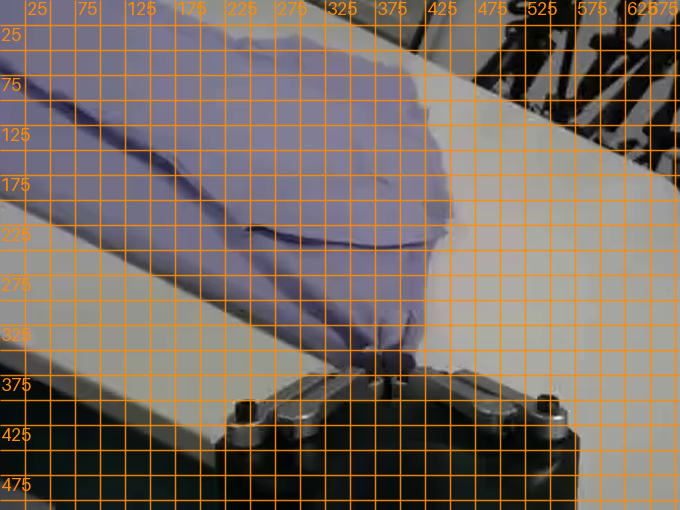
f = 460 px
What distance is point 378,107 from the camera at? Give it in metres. 0.463
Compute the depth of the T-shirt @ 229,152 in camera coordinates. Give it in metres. 0.337
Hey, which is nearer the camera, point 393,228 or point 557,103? point 393,228
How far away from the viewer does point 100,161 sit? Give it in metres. 0.293
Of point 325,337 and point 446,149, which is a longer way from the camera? point 446,149
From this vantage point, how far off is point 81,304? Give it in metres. 0.223
